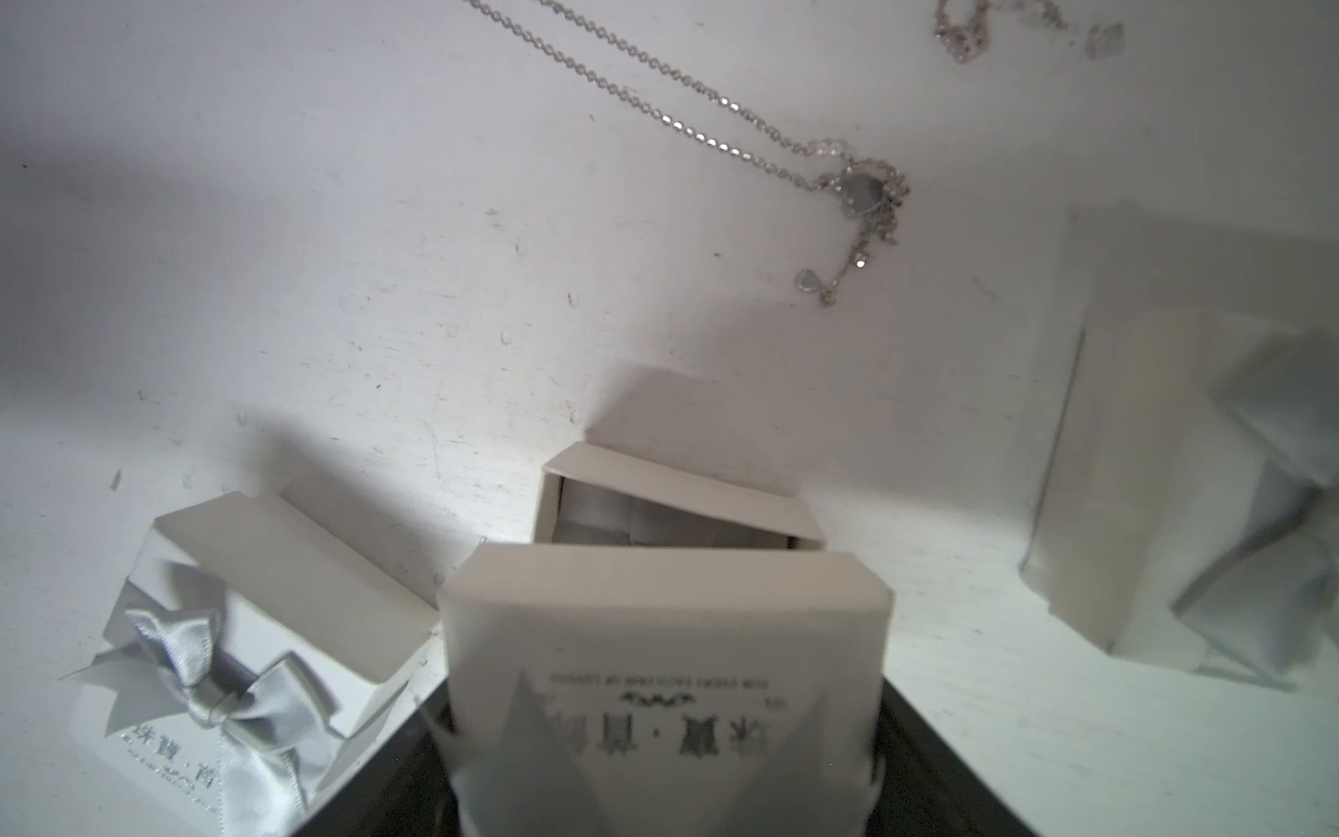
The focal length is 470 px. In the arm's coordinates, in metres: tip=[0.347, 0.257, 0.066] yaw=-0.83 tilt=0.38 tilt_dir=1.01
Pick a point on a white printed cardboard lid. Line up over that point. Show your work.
White printed cardboard lid: at (667, 653)
Where the gripper would land: (668, 681)
Offset right in the image ≈ 0.002 m
Offset up in the image ≈ 0.018 m
Image right, in the arm's axes = (cos(yaw), sin(yaw)) = (cos(-0.83), sin(-0.83)) = (0.675, -0.738)
Image up, in the arm's axes = (-sin(yaw), cos(yaw)) = (0.738, 0.675)
Move = offset right × image right + offset up × image up = 0.002 × (0.675, -0.738) + 0.018 × (0.738, 0.675) = (0.015, 0.011) m
Target = tip + move = (0.347, 0.257) + (0.015, 0.011) = (0.362, 0.268) m
Length of the move = √(0.015² + 0.011²) = 0.019 m
Lined up already (within 0.02 m)? 0.019 < 0.02, so yes
